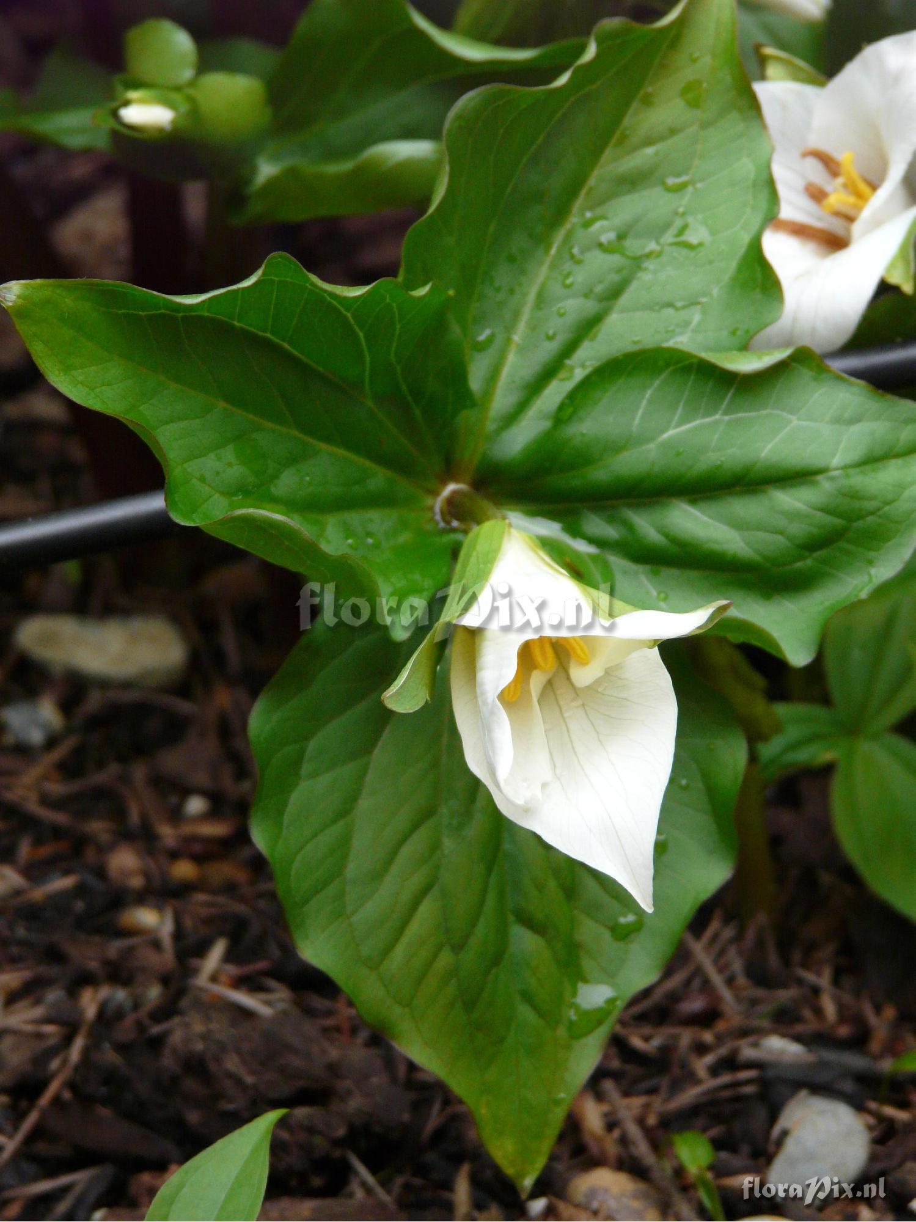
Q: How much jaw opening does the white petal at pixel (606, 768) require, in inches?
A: 1.3 in
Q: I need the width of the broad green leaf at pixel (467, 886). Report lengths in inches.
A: 3.3 in
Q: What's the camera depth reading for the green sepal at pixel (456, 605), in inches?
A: 9.9 in
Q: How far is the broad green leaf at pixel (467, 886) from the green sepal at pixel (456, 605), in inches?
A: 2.2 in
